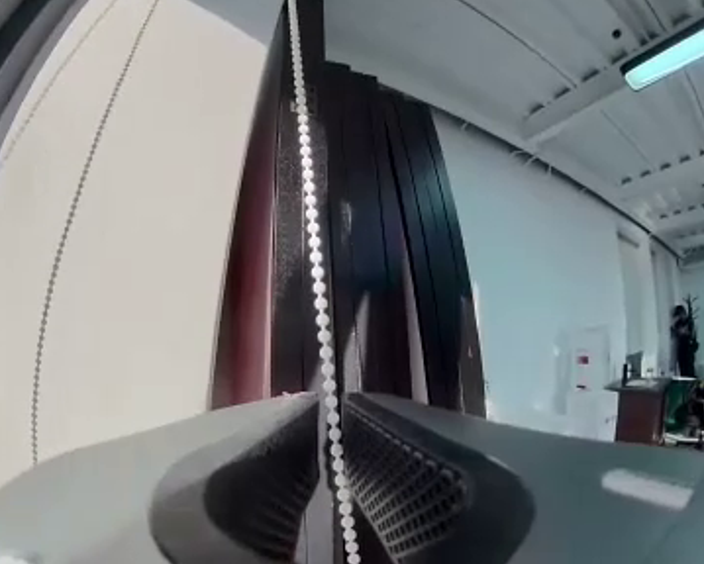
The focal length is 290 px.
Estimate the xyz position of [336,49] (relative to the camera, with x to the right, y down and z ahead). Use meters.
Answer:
(-0.061, -1.285, 1.352)

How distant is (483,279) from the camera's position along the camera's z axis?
1772 millimetres

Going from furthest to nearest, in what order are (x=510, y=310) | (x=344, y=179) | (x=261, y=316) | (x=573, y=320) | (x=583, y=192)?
(x=583, y=192) → (x=573, y=320) → (x=510, y=310) → (x=344, y=179) → (x=261, y=316)

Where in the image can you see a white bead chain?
(304,147)

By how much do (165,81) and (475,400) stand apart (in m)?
0.638

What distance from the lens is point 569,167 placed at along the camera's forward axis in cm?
232.6

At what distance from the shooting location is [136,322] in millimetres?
188

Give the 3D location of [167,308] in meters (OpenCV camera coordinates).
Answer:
(-0.139, 0.022, 0.199)

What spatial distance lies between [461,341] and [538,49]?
187.1cm

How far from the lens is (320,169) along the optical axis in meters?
0.309

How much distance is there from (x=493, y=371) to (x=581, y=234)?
1.798 meters

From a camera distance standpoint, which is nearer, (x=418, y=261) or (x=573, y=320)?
(x=418, y=261)

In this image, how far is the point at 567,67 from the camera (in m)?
1.365

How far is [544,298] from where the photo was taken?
2.033 metres

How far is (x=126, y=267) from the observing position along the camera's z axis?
0.617 ft

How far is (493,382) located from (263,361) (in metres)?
1.805

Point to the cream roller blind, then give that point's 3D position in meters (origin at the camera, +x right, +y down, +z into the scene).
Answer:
[124, 210], at (-0.180, -0.054, 0.190)

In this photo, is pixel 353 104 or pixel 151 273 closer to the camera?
pixel 151 273

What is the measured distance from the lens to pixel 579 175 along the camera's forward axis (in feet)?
7.897
